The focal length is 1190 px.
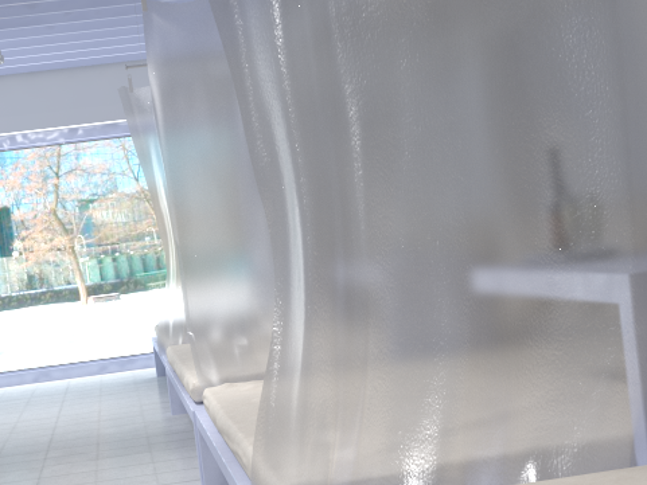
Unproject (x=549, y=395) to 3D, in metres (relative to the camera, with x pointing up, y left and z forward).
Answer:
(-0.31, -0.45, 2.45)

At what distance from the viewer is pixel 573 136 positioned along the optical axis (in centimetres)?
243

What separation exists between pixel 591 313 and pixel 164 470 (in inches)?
114

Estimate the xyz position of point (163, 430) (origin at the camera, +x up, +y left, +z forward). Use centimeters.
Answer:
(-97, 83, 608)

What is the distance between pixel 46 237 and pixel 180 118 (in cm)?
687

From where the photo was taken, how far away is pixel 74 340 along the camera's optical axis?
36.3 feet

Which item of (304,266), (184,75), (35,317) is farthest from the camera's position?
(35,317)

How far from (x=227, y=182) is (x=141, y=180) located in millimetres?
6805

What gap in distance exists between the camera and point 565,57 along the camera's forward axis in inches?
95.7

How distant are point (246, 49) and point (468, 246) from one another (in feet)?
1.92

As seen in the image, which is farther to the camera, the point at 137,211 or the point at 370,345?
the point at 137,211

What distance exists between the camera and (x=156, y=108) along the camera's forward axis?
14.6 feet

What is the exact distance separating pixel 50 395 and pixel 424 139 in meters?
6.47

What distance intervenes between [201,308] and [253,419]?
45.3 inches

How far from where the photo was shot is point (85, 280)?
11082mm

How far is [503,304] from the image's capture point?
2414mm

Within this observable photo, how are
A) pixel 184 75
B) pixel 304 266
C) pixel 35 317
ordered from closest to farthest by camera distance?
pixel 304 266, pixel 184 75, pixel 35 317

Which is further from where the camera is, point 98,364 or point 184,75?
point 98,364

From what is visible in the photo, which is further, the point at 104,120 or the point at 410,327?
the point at 104,120

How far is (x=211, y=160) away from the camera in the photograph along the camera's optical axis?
4509mm

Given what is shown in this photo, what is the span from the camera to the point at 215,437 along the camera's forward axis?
3.80 m

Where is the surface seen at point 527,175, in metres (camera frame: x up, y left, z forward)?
(0.13, -0.40, 2.44)

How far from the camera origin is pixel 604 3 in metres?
2.41
